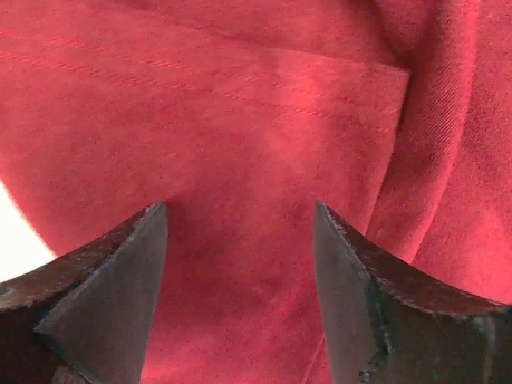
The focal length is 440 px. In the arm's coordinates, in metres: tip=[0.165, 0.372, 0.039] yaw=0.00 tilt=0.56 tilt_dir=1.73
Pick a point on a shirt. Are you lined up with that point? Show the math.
Shirt: pixel (222, 61)
Going straight down, the gripper lands at: (244, 192)
Gap right in the picture ≈ -0.007 m
Gap up in the picture ≈ 0.049 m
Picture right, in the arm's axes = (cos(yaw), sin(yaw)) = (cos(0.00), sin(0.00)) = (1.000, 0.000)
Picture up, in the arm's axes = (-sin(yaw), cos(yaw)) = (0.000, 1.000)
Move = gap right · picture right + gap up · picture up = -0.007 · (1.000, 0.000) + 0.049 · (0.000, 1.000) = (-0.007, 0.049) m
Target = tip + move = (0.165, 0.372) + (-0.007, 0.049) = (0.158, 0.421) m
Distance to move = √((-0.007)² + 0.049²) = 0.049 m
Lined up (within 0.02 m)? 0.049 ≥ 0.02, so no
